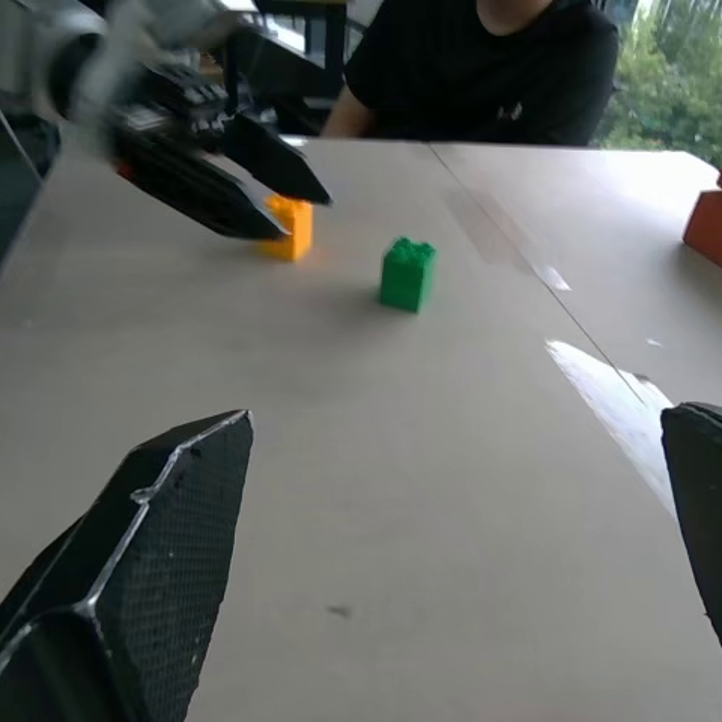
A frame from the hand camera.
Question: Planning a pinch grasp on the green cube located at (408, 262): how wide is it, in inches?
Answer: Roughly 1.3 in.

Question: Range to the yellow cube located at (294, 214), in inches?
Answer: Roughly 16.9 in.

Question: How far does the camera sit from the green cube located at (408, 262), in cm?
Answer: Roughly 38.9 cm.

